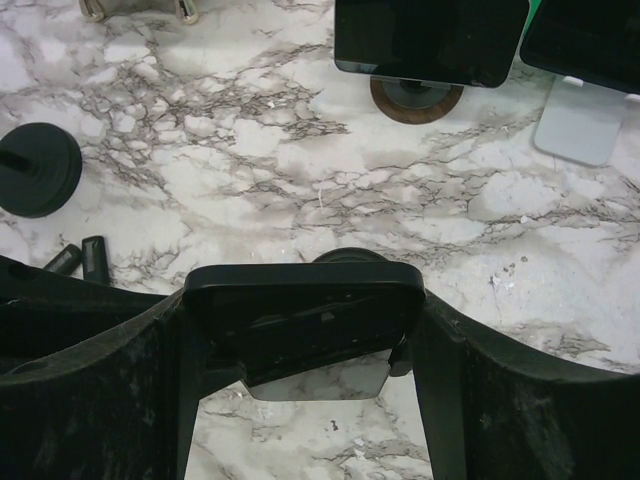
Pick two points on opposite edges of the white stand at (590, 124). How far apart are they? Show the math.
Real size: about 6.8 cm
Edges: (543, 110), (617, 133)
Size in the image = sqrt((617 - 543)^2 + (133 - 110)^2) = 77 px
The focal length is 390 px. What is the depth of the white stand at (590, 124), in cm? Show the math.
Distance = focal length * real size / size in the image = 390 * 6.8 / 77 = 34.4 cm
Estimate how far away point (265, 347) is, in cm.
14.1
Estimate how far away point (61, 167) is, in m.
0.432
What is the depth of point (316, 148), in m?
0.406
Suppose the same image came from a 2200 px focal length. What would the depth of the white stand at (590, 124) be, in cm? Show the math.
Distance = focal length * real size / size in the image = 2200 * 6.8 / 77 = 194.3 cm
